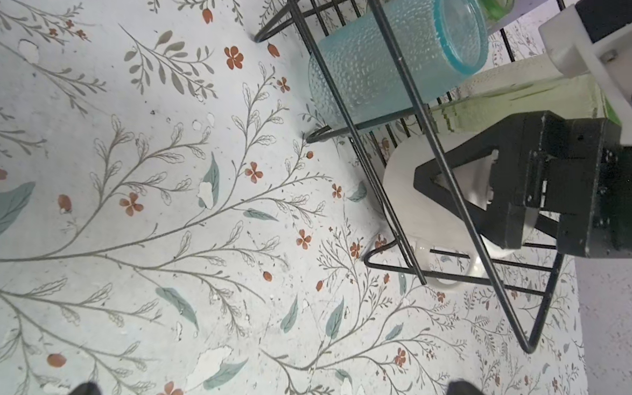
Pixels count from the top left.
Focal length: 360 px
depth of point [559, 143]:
20.3cm
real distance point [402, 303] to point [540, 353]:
32.4cm
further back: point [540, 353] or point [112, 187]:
point [540, 353]
